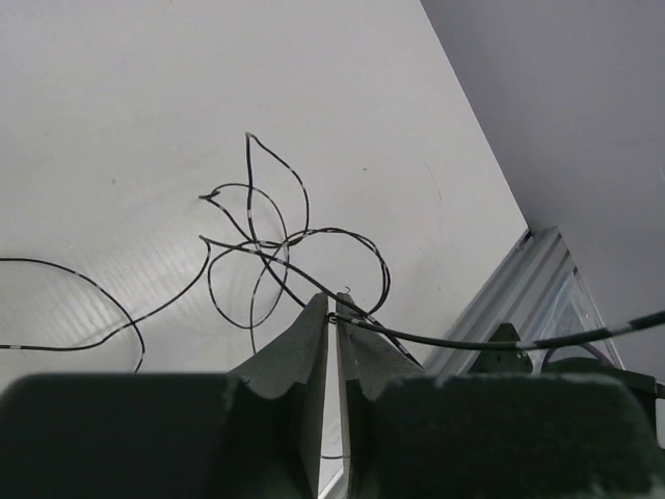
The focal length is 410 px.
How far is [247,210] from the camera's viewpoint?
11.77 inches

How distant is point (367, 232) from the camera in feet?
1.204

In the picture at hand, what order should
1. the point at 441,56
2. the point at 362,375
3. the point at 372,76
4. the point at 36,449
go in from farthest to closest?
the point at 441,56, the point at 372,76, the point at 362,375, the point at 36,449

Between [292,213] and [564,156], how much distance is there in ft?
1.358

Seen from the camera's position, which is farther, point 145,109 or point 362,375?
point 145,109

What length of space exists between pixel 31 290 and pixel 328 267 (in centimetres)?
19.7

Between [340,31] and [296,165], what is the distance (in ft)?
0.530

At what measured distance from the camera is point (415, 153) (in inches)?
16.90

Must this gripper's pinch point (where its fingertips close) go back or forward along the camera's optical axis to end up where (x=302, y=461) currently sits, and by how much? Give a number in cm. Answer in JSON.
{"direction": "back", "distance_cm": 8.5}

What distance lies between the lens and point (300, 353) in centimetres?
9.0

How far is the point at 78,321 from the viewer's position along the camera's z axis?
0.224 meters

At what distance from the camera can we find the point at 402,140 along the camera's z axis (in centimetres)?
42.0

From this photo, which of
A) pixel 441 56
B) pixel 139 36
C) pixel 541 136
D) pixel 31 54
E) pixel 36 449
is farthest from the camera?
pixel 541 136

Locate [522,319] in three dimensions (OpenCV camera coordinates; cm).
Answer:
(23.1, 7.9, 50.2)

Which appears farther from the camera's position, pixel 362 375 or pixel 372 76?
pixel 372 76

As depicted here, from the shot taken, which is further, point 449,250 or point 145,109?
point 449,250

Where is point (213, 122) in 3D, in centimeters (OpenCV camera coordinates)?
(-8.9, -9.7, 29.5)

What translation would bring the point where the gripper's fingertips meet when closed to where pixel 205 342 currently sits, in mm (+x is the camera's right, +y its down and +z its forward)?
(-83, 39, 114)

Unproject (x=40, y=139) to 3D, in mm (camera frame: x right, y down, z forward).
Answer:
(-168, -66, 229)

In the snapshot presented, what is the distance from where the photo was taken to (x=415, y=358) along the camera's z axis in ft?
1.250

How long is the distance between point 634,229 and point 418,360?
0.370m

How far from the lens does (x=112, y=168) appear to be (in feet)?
0.817

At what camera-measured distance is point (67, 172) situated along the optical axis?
0.234 meters

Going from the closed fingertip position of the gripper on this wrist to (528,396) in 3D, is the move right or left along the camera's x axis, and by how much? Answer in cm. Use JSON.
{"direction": "right", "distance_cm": 1.7}

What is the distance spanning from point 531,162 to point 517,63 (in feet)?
0.435

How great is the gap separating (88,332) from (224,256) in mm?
93

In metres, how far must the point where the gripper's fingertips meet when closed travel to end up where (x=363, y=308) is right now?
0.203
